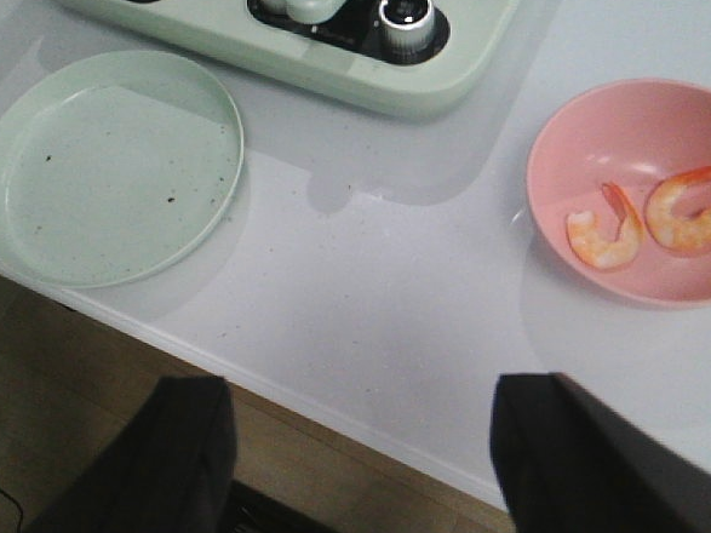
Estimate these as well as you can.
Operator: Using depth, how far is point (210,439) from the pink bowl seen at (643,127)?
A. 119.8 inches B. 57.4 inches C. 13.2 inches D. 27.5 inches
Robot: C
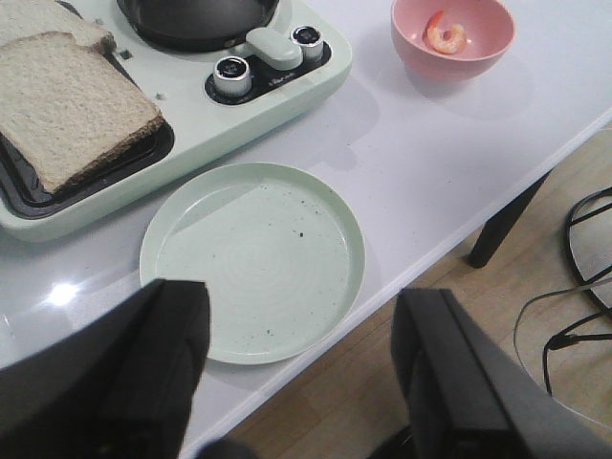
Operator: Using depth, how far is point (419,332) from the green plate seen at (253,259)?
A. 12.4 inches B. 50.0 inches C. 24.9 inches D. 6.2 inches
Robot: A
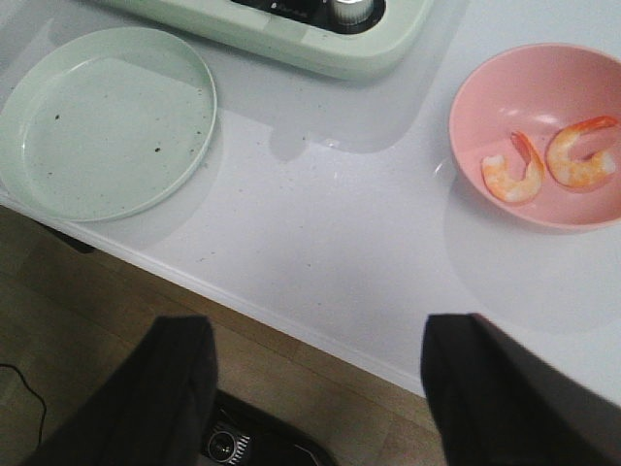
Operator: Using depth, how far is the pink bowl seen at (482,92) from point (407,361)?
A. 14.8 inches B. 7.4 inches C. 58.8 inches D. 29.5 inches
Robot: B
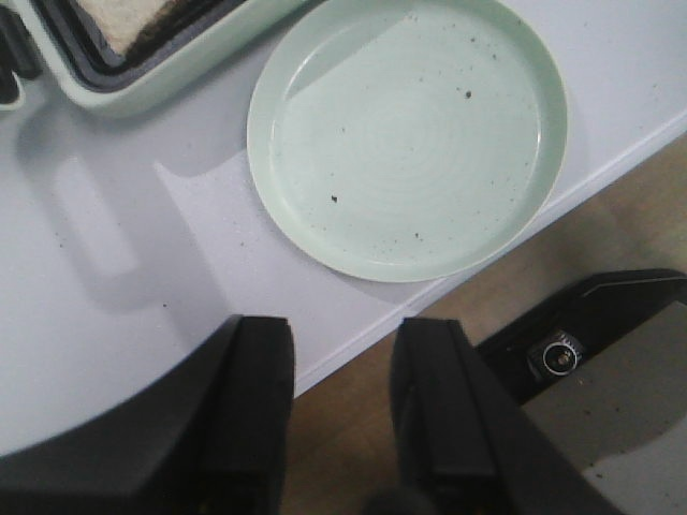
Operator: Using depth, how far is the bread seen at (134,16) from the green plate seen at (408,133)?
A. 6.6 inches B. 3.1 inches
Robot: A
